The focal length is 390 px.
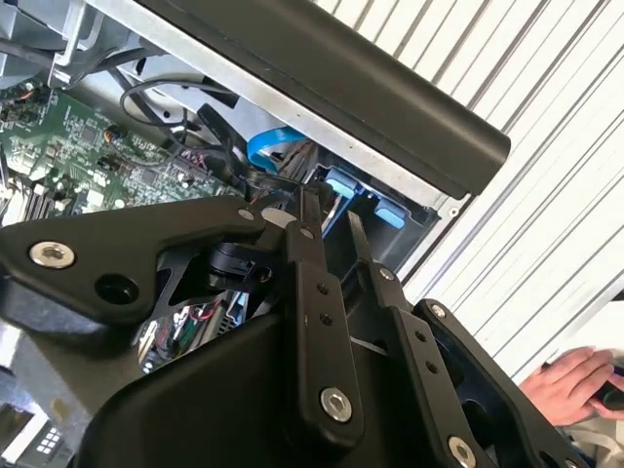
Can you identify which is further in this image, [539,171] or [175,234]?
[539,171]

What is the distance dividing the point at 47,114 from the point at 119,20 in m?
0.219

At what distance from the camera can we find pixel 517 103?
0.321 metres

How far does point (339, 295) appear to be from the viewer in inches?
3.73

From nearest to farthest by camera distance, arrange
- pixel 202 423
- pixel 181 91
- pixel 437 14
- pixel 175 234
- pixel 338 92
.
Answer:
pixel 202 423, pixel 175 234, pixel 338 92, pixel 181 91, pixel 437 14

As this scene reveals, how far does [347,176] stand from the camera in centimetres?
20.2

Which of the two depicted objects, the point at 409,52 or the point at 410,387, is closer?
the point at 410,387

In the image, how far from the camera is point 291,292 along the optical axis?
92mm

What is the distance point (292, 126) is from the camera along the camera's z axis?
0.178 m

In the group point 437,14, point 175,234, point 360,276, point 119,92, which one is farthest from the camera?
point 119,92

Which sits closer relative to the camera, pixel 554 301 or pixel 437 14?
pixel 437 14

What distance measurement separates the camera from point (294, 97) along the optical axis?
17.3 cm

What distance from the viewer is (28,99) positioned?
322 millimetres

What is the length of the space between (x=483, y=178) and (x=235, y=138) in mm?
128

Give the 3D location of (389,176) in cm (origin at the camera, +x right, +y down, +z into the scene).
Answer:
(3.8, -2.7, 18.6)

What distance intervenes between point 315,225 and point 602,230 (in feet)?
1.191

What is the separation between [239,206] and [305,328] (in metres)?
0.050

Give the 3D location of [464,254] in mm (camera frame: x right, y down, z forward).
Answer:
(153, 23, 383)

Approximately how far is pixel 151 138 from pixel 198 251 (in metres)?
0.279

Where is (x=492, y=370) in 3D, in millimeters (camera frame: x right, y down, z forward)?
(47, 36, 99)

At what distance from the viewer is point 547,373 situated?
0.545 meters

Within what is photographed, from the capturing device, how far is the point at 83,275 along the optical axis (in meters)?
0.067

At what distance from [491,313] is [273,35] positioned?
1.199 ft
